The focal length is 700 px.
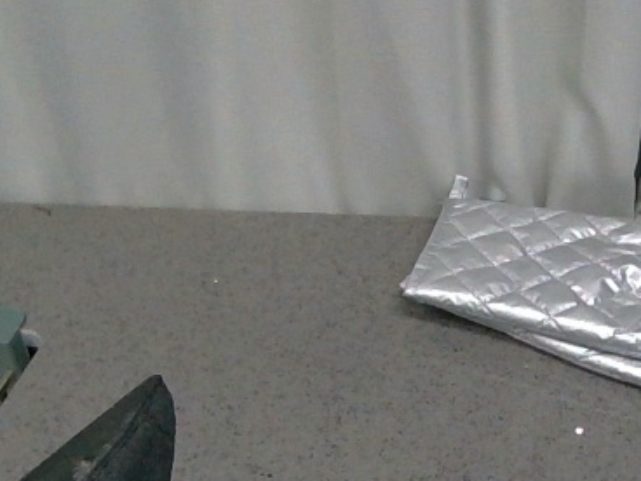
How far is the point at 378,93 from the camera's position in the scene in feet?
1.916

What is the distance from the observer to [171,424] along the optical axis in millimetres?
100

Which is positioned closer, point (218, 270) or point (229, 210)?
point (218, 270)

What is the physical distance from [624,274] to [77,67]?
47.0cm

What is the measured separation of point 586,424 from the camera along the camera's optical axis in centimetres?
42.4

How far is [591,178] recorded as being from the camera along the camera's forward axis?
23.38 inches

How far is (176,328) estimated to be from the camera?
51.8cm

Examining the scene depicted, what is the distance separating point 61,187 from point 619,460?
0.528 metres

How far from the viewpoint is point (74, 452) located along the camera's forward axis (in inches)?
3.22

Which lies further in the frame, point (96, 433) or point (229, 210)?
point (229, 210)

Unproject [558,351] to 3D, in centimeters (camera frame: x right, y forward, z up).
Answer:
(16.4, 46.5, -7.6)

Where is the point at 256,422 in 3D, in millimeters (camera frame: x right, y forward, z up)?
(-39, 437, -114)

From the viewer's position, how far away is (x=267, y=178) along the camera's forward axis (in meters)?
0.638

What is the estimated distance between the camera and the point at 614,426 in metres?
0.422

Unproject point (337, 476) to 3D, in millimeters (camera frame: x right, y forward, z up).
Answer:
(10, 399, -137)

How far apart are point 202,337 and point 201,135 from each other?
199mm

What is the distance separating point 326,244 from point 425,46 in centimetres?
18.4

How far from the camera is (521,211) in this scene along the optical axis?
572 millimetres

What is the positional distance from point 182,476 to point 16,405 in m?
0.135

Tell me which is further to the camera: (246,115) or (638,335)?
(246,115)

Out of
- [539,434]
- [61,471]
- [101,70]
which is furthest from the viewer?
[101,70]

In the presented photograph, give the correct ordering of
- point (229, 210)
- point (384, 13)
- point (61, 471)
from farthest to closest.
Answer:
point (229, 210) > point (384, 13) > point (61, 471)

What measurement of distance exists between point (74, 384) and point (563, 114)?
432mm
